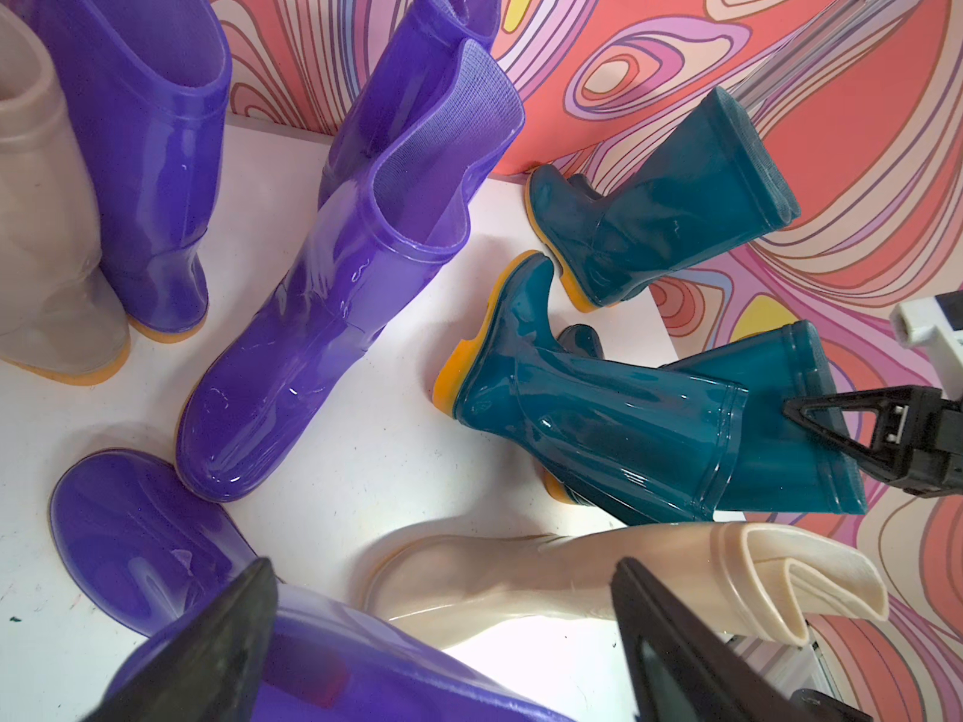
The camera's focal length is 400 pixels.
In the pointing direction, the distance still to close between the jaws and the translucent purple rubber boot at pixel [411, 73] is 258 mm.
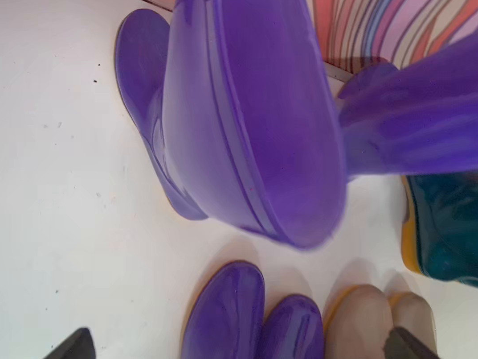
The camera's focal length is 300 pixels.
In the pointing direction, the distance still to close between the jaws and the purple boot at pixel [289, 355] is 148 mm.
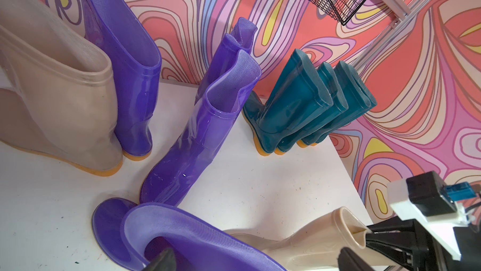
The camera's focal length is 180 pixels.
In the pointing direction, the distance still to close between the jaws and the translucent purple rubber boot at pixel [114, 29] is 193 mm.
